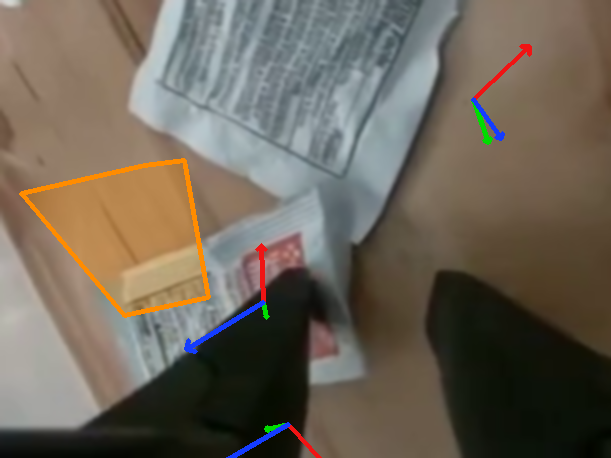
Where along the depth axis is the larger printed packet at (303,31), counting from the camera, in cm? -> 10.2cm.
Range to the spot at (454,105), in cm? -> Depth: 9.6cm.
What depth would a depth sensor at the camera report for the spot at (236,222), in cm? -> It's 11.4cm away.
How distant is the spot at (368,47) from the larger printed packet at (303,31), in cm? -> Roughly 1.1cm in a straight line.
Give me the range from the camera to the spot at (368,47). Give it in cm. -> Depth: 9.8cm.
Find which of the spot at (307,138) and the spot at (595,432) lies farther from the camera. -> It would be the spot at (307,138).
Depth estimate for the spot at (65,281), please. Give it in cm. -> 13.6cm.
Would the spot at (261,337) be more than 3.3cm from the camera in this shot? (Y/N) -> Y
